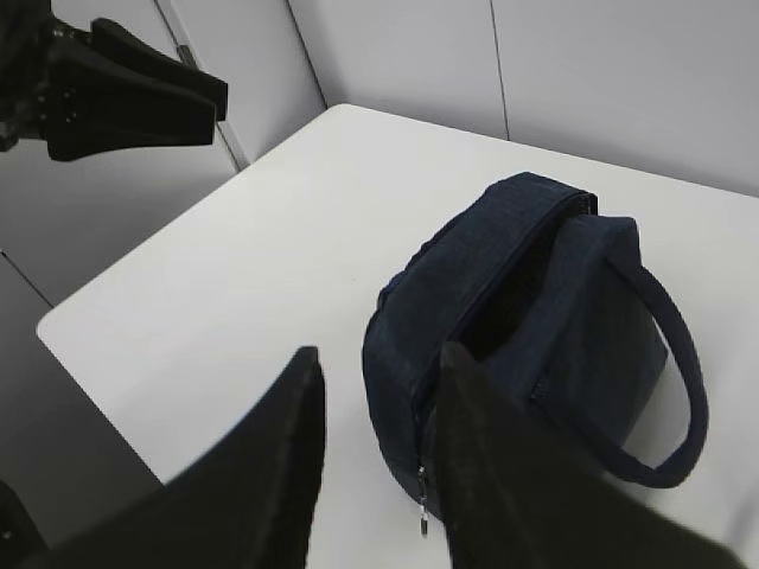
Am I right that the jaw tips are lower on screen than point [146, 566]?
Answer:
No
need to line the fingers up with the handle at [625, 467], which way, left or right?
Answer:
Right
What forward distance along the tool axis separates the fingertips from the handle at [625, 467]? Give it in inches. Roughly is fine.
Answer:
About 6 in
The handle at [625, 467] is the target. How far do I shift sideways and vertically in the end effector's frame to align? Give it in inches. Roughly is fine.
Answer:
Right 5 in and down 6 in
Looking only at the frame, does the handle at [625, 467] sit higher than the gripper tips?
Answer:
No
